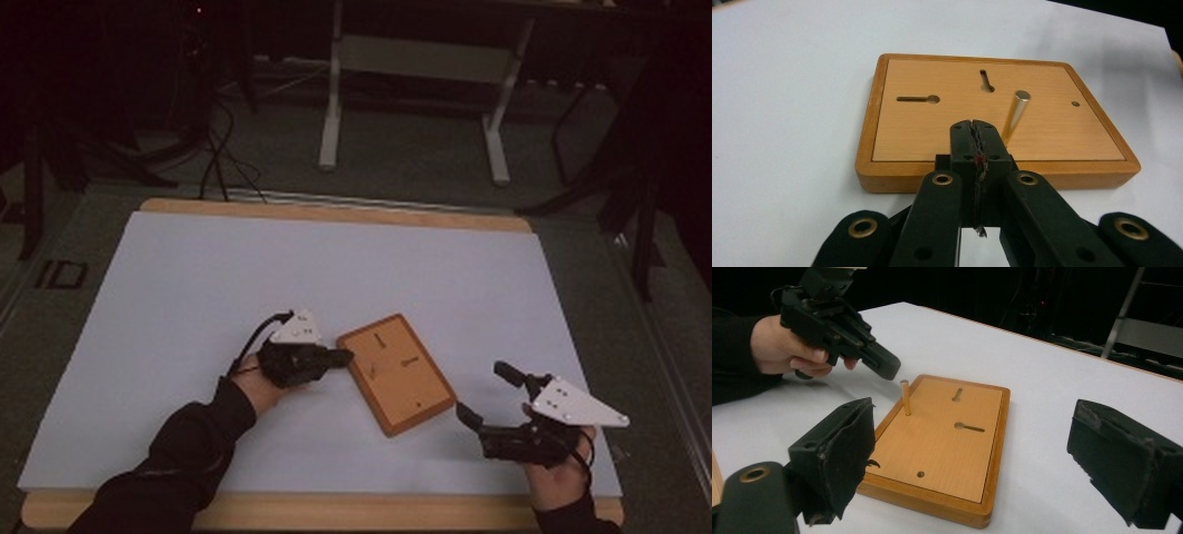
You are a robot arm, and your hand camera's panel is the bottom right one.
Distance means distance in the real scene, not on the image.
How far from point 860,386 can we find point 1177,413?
1.348 feet

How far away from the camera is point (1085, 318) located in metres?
1.632

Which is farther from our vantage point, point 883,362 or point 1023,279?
point 1023,279

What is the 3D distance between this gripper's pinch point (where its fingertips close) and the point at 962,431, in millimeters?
126

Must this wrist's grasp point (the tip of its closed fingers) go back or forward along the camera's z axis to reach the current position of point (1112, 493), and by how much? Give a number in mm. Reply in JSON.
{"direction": "back", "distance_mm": 39}

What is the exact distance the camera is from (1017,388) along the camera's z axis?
0.338 meters

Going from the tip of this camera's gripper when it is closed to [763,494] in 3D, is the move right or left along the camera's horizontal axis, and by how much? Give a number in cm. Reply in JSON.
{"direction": "left", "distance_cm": 4.8}

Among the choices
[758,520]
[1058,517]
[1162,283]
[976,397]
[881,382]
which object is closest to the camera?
[758,520]

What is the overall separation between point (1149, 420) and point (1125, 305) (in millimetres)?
1473

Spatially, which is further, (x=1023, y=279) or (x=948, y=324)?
(x=1023, y=279)

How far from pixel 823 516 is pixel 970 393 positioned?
9.30 inches

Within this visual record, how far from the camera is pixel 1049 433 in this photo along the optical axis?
265 mm

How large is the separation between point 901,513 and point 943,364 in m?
0.257

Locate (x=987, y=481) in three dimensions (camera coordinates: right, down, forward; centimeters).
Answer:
(3.1, 6.4, 19.0)

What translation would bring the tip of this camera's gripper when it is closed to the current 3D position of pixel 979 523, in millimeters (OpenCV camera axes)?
(14, 83, 62)

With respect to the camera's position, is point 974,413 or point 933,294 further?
point 933,294

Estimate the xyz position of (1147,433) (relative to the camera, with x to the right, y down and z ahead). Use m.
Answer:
(0.054, 0.009, 0.065)

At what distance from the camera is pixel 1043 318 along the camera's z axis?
1972 mm

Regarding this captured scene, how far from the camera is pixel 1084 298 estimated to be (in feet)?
5.129

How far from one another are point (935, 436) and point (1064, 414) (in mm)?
167

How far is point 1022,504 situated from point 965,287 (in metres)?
1.846

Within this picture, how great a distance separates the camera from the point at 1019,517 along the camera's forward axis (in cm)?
18.7

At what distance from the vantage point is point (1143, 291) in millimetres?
1353

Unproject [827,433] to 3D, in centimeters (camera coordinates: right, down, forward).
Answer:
(-3.3, 0.9, 6.6)

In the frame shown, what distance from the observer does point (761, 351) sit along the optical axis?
10.88 inches

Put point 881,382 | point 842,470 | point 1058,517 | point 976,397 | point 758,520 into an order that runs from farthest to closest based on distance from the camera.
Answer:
point 881,382, point 976,397, point 1058,517, point 842,470, point 758,520

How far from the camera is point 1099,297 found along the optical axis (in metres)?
1.516
